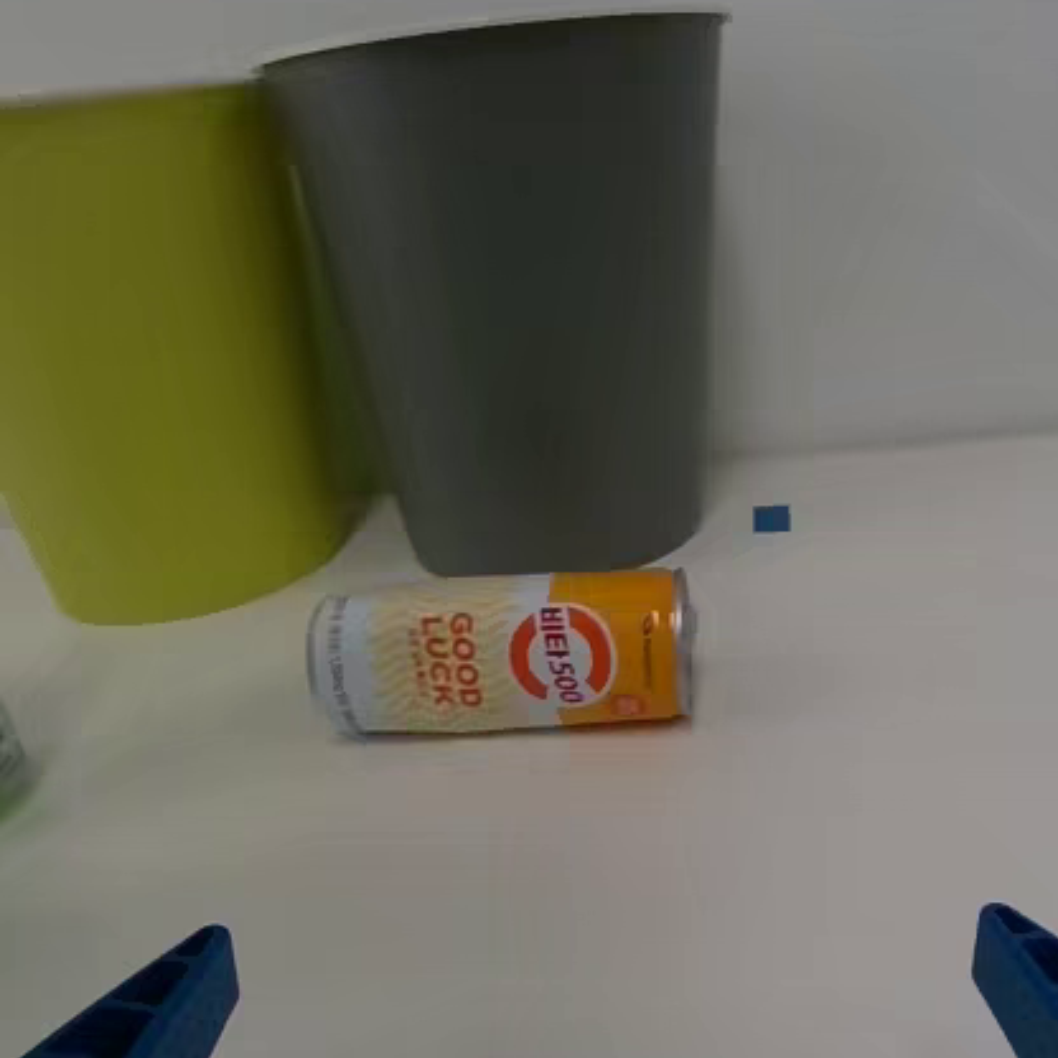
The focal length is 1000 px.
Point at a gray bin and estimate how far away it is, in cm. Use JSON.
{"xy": [520, 273], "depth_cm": 40.2}
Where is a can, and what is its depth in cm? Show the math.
Pixel: (527, 649)
Opposite edges: (308, 663), (691, 645)
Size in the image = sqrt((691 - 308)**2 + (663 - 645)**2) = 383 px
Actual size ~ 13.3 cm
Distance = focal length * actual size / size in the image = 1000 * 13.3 / 383 = 34.7 cm
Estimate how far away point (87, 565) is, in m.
0.482
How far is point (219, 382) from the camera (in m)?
0.455
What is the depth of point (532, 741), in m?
0.359
